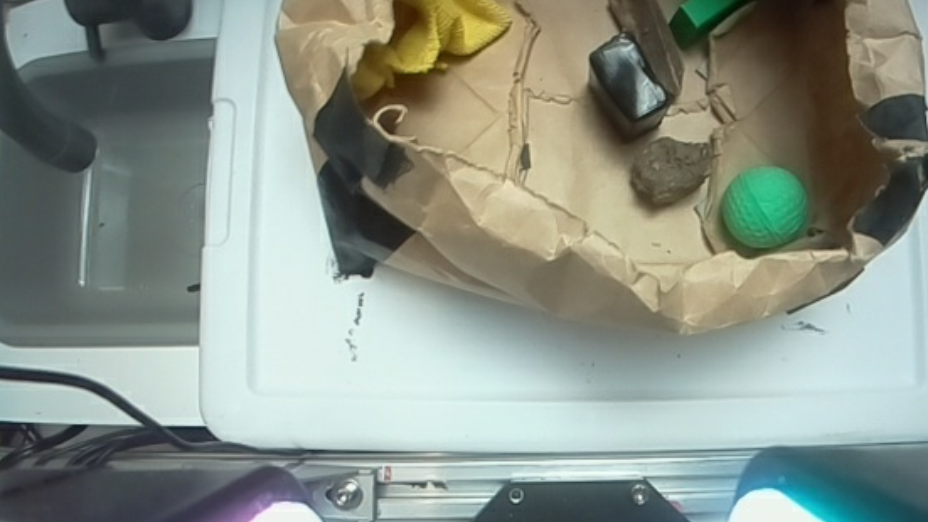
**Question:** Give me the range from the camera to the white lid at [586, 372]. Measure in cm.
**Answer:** The white lid at [586, 372] sits about 28.1 cm away.

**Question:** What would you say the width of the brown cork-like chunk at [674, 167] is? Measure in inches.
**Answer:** My estimate is 1.5 in.

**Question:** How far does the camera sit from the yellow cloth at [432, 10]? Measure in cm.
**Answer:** It's 25.5 cm away.

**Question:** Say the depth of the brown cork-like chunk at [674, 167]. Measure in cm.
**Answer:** Looks like 27.0 cm.

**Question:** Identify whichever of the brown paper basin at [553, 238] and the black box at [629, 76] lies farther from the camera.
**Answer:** The black box is further.

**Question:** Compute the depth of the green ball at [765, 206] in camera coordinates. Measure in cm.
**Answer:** 25.6 cm, roughly.

